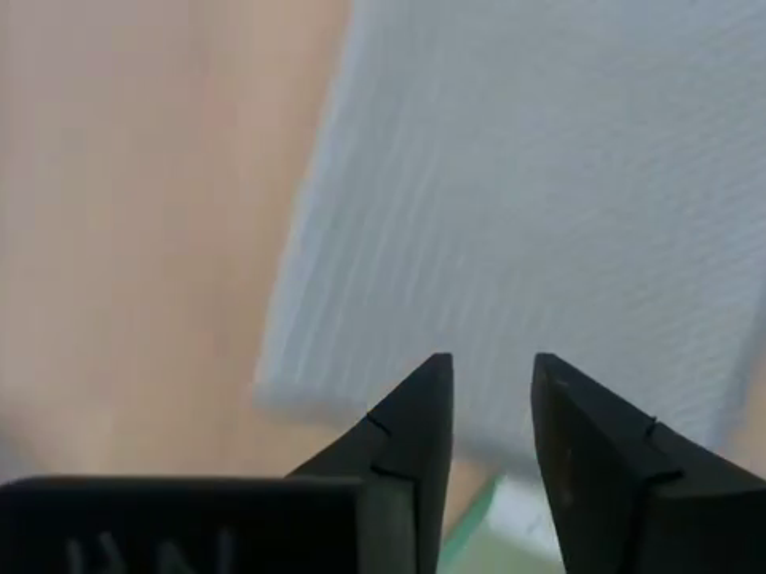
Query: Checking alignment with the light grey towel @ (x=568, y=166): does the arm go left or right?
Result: right
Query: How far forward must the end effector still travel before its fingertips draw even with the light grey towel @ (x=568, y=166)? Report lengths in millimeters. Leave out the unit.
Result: 98
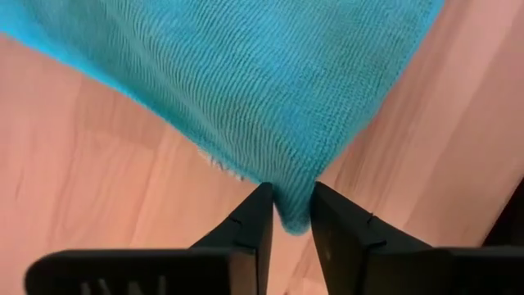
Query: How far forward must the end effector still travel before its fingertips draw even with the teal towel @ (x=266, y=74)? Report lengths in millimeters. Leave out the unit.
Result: 34
